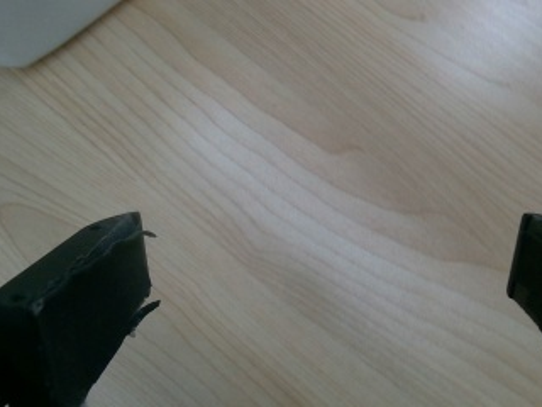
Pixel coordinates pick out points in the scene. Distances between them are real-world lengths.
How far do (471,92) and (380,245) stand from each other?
108mm

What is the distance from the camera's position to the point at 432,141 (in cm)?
19.4

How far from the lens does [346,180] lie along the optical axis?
184mm

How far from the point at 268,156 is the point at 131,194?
66 millimetres

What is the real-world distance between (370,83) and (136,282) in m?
0.164

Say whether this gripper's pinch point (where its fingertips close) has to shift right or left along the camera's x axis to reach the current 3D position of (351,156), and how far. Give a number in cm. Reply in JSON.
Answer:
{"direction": "right", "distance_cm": 2.5}

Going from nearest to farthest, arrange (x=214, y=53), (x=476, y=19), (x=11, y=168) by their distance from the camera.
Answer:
1. (x=11, y=168)
2. (x=214, y=53)
3. (x=476, y=19)

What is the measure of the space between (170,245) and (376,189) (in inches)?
4.08

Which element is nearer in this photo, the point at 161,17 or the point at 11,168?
the point at 11,168

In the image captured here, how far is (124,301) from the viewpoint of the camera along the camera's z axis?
80 millimetres

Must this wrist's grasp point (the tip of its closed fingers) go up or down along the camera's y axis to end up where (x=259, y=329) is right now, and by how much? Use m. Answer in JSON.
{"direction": "down", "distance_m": 0.050}

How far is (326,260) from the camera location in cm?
17.4

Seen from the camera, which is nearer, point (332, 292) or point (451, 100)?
point (332, 292)

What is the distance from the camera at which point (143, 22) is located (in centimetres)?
19.0

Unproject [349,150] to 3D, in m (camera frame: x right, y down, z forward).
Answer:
(0.041, -0.028, 0.188)

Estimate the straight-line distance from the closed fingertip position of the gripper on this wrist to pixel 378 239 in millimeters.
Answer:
78

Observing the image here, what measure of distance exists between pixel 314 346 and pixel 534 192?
0.149m

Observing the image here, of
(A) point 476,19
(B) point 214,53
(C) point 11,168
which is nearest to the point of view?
(C) point 11,168

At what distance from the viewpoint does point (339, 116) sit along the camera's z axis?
0.191m

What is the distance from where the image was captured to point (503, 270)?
183 millimetres

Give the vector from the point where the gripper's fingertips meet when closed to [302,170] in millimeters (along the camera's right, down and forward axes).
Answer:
(-1, -23, 71)

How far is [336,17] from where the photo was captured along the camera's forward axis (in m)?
0.204

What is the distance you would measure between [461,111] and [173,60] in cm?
15.8

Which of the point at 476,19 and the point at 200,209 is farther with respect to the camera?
the point at 476,19

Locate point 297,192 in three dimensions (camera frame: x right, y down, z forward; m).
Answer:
(0.013, -0.005, 0.180)

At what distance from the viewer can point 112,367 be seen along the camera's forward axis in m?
0.155

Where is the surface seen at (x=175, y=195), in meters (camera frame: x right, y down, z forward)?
(-0.044, -0.003, 0.173)
